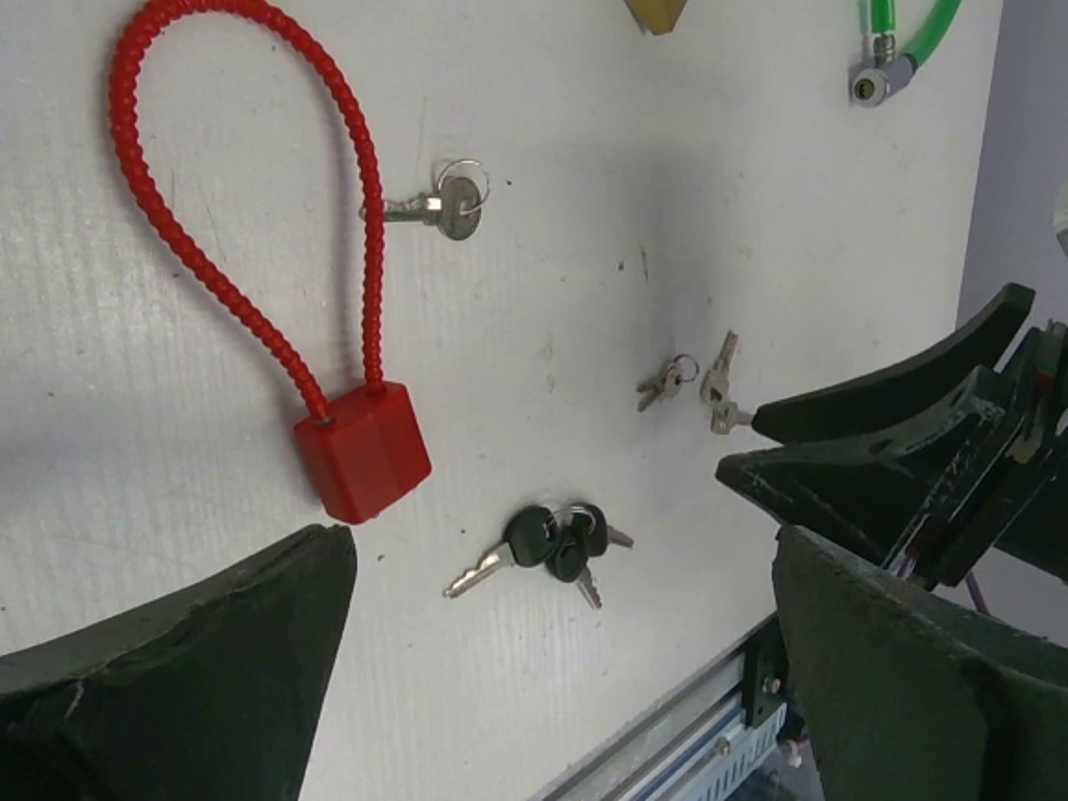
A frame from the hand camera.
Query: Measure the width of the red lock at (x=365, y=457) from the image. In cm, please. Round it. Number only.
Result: 3
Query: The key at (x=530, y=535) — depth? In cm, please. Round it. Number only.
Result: 28
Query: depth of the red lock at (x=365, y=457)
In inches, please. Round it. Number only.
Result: 8
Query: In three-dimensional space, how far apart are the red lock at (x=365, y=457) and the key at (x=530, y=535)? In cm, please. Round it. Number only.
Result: 9
